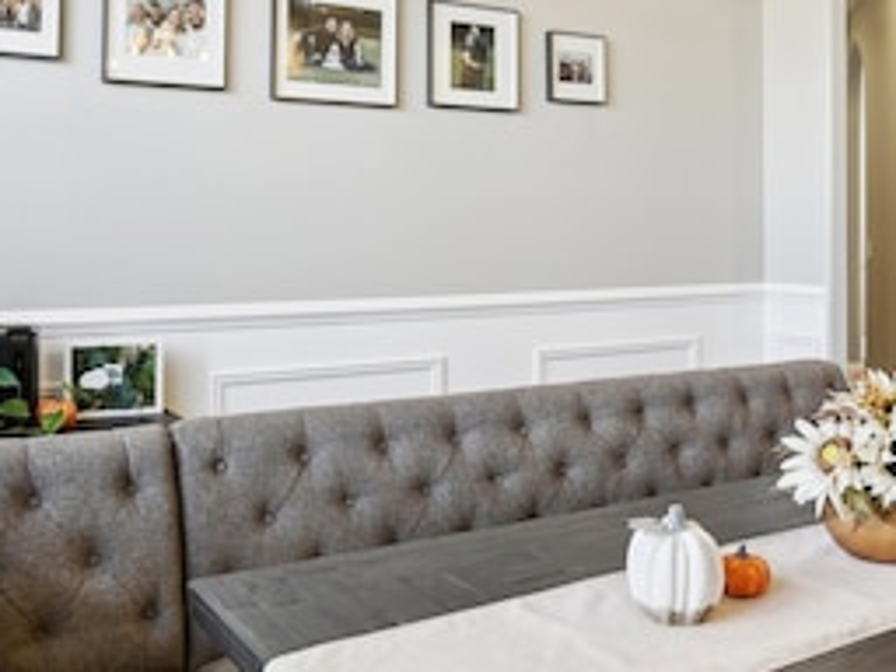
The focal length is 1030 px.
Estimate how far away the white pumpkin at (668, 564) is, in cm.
143.5
